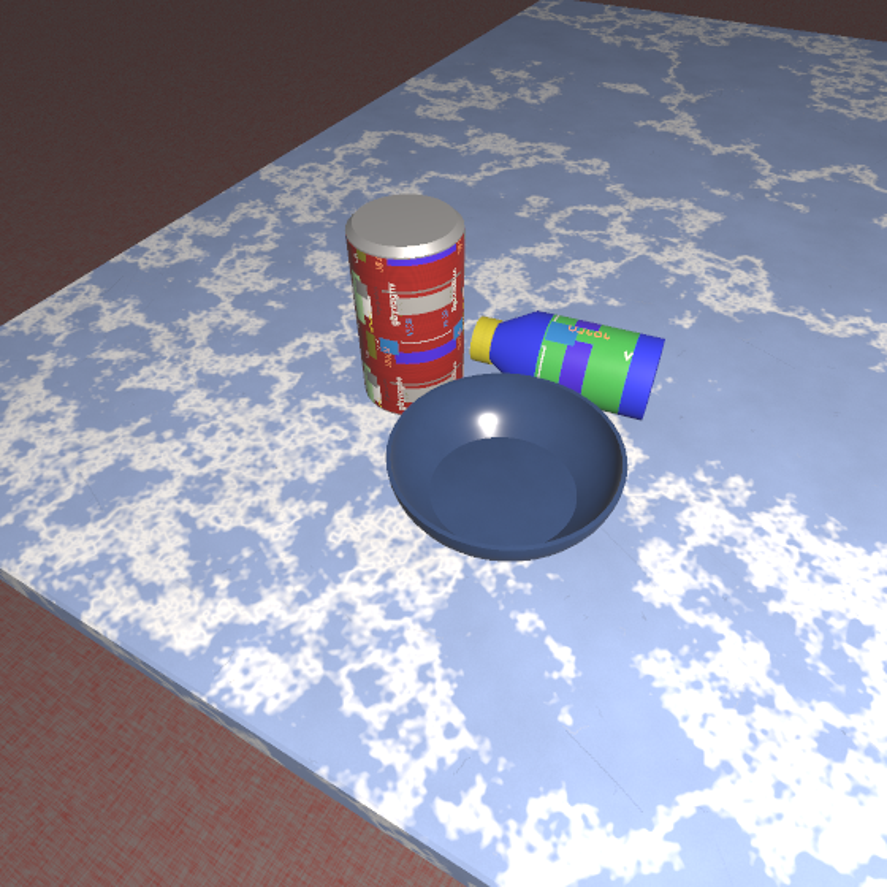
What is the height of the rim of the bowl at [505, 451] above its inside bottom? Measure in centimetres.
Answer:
about 3.2 centimetres
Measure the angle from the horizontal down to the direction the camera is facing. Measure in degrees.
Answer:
about 46°
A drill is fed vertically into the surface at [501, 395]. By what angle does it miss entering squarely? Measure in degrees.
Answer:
about 65°
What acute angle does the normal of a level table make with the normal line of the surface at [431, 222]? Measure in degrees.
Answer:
about 0°
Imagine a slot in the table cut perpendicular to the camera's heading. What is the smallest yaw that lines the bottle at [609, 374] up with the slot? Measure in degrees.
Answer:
about 22°
